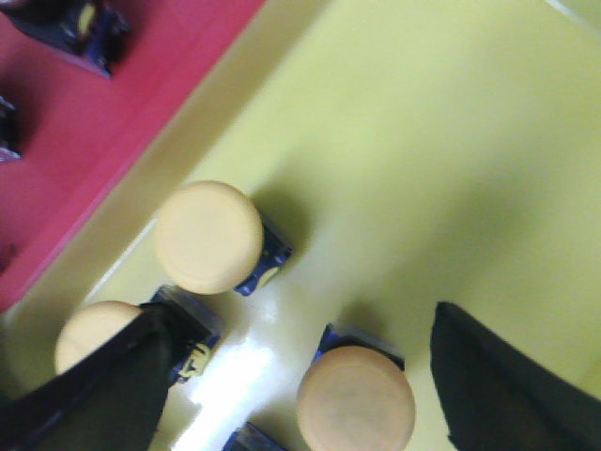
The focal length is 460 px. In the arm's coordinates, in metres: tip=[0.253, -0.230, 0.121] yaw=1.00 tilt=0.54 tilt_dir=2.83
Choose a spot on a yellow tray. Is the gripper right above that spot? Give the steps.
Yellow tray: pixel (416, 138)
Where the gripper would land: (342, 317)
Gap right in the image ≈ 0.039 m
Gap up in the image ≈ 0.085 m
Image right, in the arm's axes = (cos(yaw), sin(yaw)) = (cos(1.00), sin(1.00)) = (0.540, 0.841)
Image up, in the arm's axes = (-sin(yaw), cos(yaw)) = (-0.841, 0.540)
Move = gap right · image right + gap up · image up = 0.039 · (0.540, 0.841) + 0.085 · (-0.841, 0.540) = (-0.050, 0.079) m
Goal = tip + move = (0.253, -0.230) + (-0.050, 0.079) = (0.203, -0.151) m
Distance to move = √((-0.050)² + 0.079²) = 0.093 m
Lined up (within 0.02 m)? 0.093 ≥ 0.02, so no
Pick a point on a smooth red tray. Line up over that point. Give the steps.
Smooth red tray: pixel (88, 124)
Where the gripper would land: (342, 317)
Gap right in the image ≈ -0.130 m
Gap up in the image ≈ 0.103 m
Image right, in the arm's axes = (cos(yaw), sin(yaw)) = (cos(1.00), sin(1.00)) = (0.540, 0.841)
Image up, in the arm's axes = (-sin(yaw), cos(yaw)) = (-0.841, 0.540)
Move = gap right · image right + gap up · image up = -0.130 · (0.540, 0.841) + 0.103 · (-0.841, 0.540) = (-0.157, -0.054) m
Goal = tip + move = (0.253, -0.230) + (-0.157, -0.054) = (0.096, -0.284) m
Distance to move = √((-0.157)² + (-0.054)²) = 0.166 m
Lined up before the move (within 0.02 m)? 0.166 ≥ 0.02, so no
